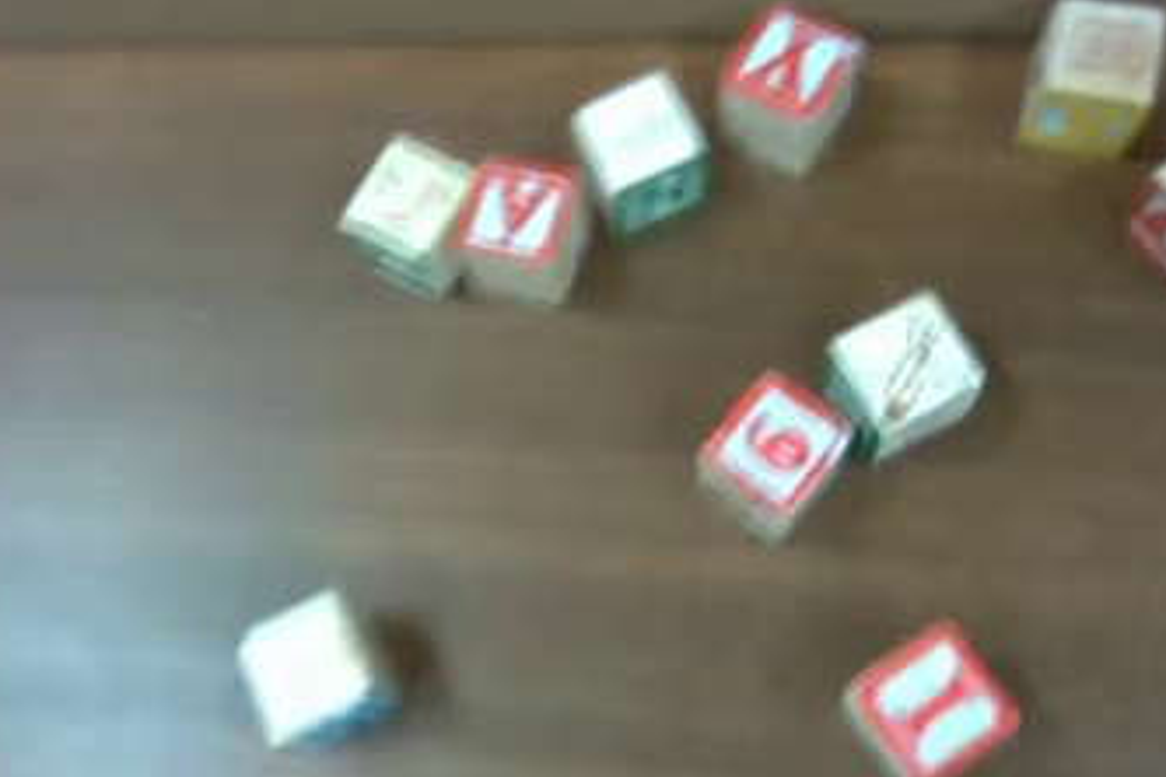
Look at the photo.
Find the true width of the blue-lettered cube at pixel (635, 134). [centimetres]
Answer:
3.4 cm
camera to the blue-lettered cube at pixel (635, 134) distance pls
[centimetres]
Answer:
32.7 cm
